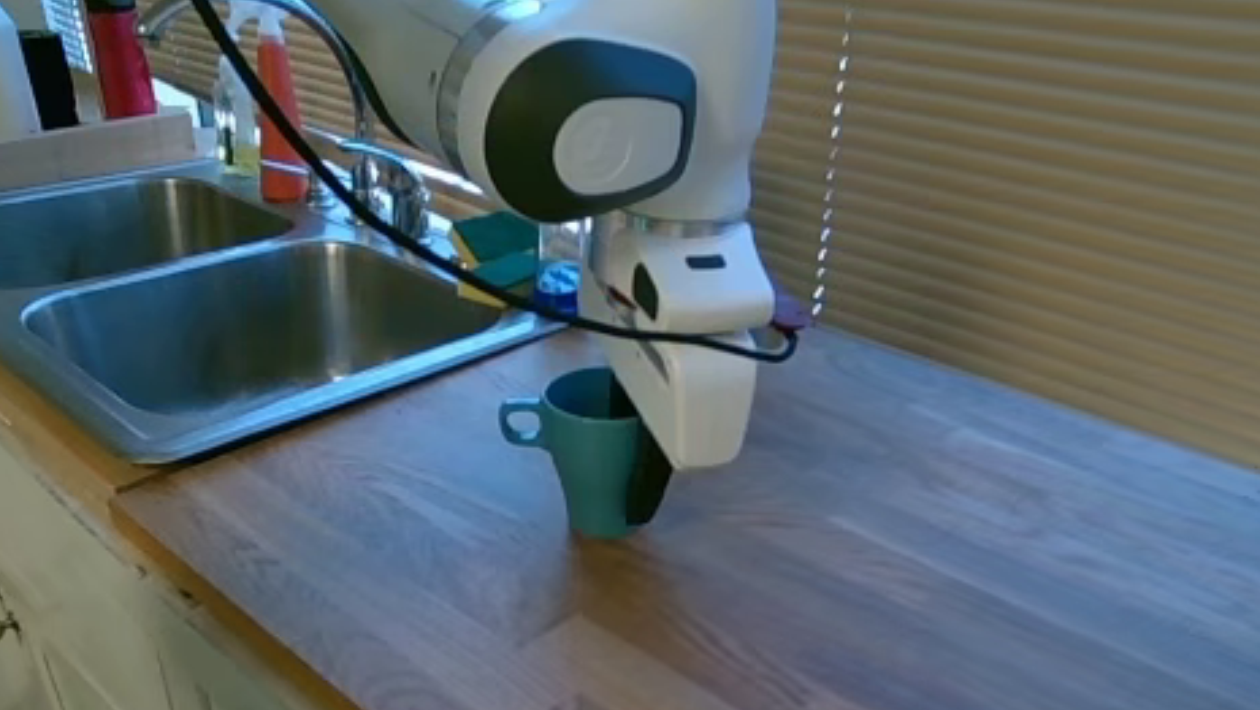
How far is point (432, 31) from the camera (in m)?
0.504
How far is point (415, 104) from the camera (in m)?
0.517
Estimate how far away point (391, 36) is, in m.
0.526
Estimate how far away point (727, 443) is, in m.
0.571
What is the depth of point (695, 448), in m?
0.567
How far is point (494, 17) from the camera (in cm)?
48.0
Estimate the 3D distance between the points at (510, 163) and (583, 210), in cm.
4.3
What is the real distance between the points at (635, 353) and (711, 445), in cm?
8.4
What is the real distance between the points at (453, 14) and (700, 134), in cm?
12.9
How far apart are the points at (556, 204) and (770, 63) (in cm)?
13.7
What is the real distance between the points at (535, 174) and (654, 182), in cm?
6.2
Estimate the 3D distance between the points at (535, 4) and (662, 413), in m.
0.214
